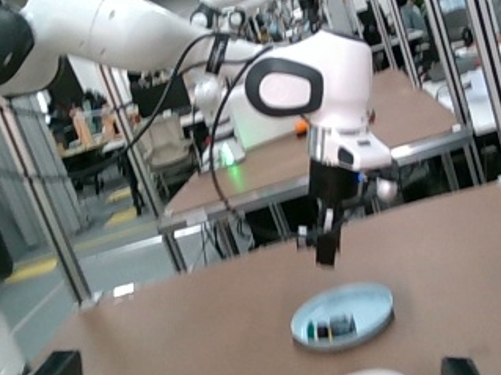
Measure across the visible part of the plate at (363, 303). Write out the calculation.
True size ≈ 17.7 cm
Edge pixels: (293, 331), (391, 303)
Size in the image = √((391 − 293)² + (331 − 303)²) = 102 px
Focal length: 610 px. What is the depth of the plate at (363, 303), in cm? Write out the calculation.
Distance from the camera = focal length × true size / size in the image = 610 × 17.7 / 102 = 105.9 cm
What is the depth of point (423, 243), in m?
1.279
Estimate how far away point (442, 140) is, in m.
2.065
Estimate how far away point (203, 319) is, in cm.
125.6
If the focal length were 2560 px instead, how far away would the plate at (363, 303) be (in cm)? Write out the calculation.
Distance from the camera = focal length × true size / size in the image = 2560 × 17.7 / 102 = 444.2 cm
